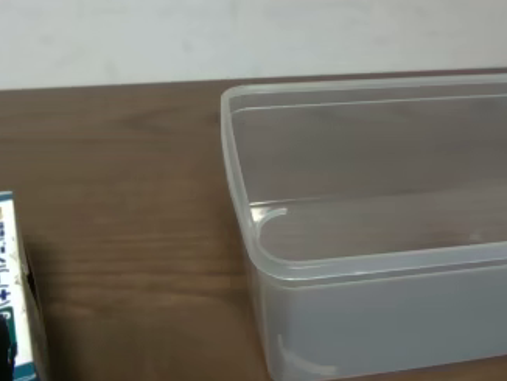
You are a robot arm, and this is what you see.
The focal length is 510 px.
* **the box at (6, 294) horizontal offset from tool tip:** Left by 0.120 metres.
* **the box at (6, 294) ahead of fingertips along the gripper's pointing direction:** 0.103 metres.
